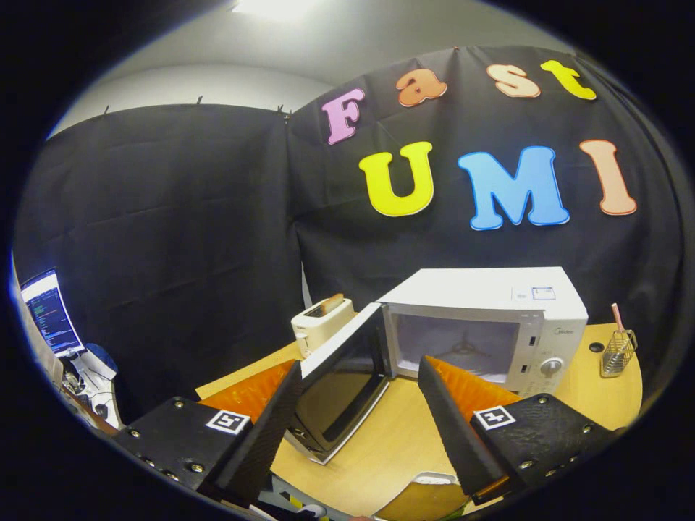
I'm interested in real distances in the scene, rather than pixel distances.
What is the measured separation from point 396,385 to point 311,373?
0.315 metres

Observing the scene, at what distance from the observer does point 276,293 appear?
1.156 metres

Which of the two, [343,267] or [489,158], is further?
[343,267]

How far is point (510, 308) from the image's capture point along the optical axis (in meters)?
0.305

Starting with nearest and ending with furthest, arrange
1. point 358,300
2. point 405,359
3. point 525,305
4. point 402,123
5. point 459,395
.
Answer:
1. point 459,395
2. point 525,305
3. point 405,359
4. point 402,123
5. point 358,300

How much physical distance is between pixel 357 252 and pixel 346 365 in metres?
0.748

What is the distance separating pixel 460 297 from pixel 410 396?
0.276m

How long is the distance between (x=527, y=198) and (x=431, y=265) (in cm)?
45.4

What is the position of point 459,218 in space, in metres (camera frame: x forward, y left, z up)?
(0.752, -0.387, 0.174)

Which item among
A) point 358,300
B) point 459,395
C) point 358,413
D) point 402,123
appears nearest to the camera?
point 459,395

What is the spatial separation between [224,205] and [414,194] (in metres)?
0.836

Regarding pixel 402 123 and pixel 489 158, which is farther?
pixel 402 123

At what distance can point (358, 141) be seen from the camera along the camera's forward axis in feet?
3.141

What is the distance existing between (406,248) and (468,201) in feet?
1.042

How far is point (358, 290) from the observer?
1.089m

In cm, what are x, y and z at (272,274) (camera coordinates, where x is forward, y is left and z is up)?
(114.7, 37.6, -7.8)

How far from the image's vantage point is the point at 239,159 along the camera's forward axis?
40.00 inches

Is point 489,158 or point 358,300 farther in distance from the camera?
point 358,300

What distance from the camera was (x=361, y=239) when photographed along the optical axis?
1.032m

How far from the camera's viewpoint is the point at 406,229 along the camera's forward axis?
0.892 m

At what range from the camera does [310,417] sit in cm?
26.1

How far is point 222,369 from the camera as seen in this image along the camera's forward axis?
2.973 feet

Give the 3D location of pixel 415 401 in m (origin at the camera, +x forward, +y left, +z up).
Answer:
(0.406, -0.143, -0.344)
